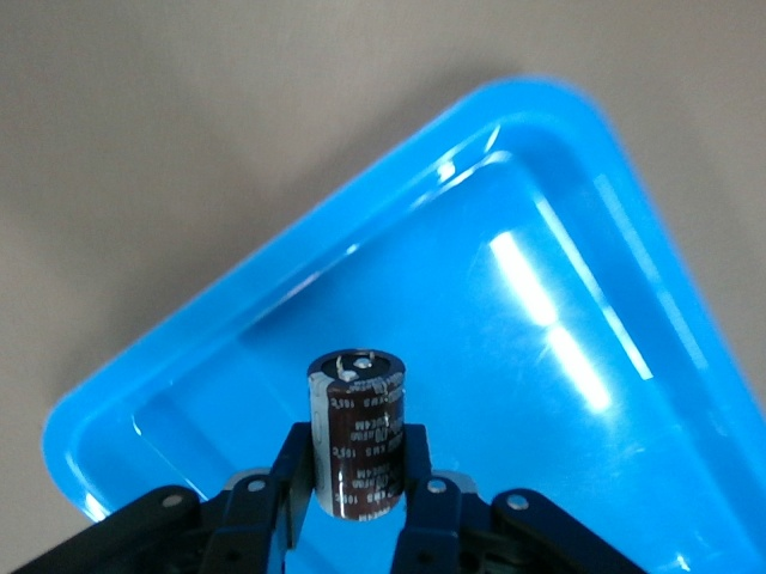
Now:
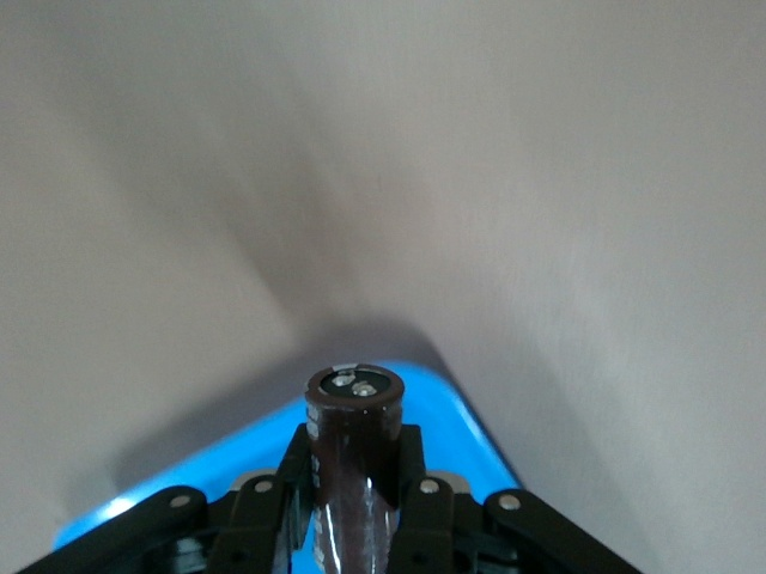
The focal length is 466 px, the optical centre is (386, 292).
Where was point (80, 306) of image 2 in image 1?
[64, 80]
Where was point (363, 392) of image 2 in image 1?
moved
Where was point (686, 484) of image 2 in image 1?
out of view
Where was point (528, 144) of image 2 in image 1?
out of view
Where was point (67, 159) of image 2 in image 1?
out of view
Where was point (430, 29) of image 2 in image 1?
out of view
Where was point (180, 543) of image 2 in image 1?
on the gripper
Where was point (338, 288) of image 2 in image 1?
[423, 17]
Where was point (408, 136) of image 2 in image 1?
out of view
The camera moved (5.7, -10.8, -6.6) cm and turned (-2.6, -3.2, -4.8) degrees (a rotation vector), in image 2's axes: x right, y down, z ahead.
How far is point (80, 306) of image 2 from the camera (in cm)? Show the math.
In image 1: (64, 80)
Lens distortion: small
With the camera's turn undone = (64, 80) rotated by (2.6, 3.2, 4.8) degrees = (113, 37)
Shift in y = 37 - 306 = -269 px
Pixels from centre = 37 - 292 = -255 px
Depth = (focal length * move down - pixels from centre * move ahead) / shift = (466 * (-10.8) - (-255) * (-6.6)) / (-269) = (-5032.8 - 1683) / (-269) = -6715.8 / (-269) = 25.0 cm
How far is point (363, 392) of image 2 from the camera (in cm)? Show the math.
In image 1: it moved, so can't triangulate
Depth: about 14.2 cm
